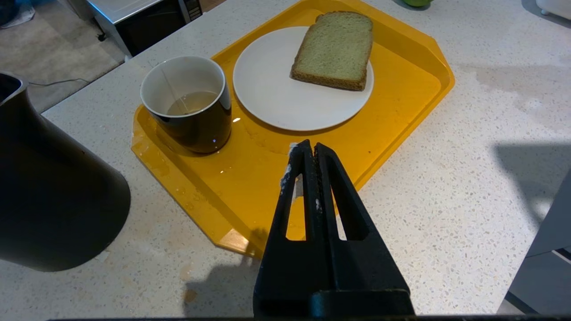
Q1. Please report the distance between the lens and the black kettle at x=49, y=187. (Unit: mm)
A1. About 242 millimetres

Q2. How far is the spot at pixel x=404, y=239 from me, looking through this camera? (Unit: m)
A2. About 0.323 metres

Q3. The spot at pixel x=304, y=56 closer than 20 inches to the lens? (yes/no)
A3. Yes

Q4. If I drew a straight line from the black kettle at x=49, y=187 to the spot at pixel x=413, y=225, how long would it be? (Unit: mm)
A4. About 358 millimetres

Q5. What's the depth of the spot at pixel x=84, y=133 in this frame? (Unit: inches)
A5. About 15.7 inches

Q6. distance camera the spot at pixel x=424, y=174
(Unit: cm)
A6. About 36.2 centimetres

